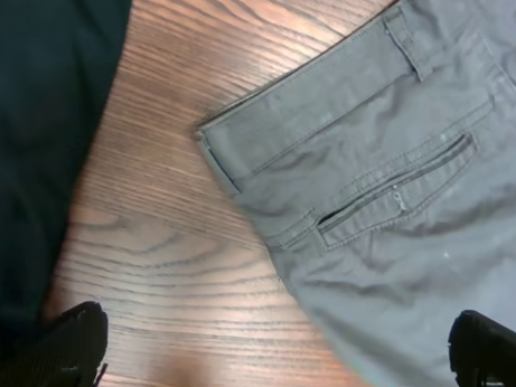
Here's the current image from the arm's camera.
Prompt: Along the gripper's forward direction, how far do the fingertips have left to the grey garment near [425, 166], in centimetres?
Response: Roughly 17.9 centimetres.

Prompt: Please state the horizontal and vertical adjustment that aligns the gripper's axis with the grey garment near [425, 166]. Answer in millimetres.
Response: It's 107 millimetres to the right and 27 millimetres down in the gripper's frame.

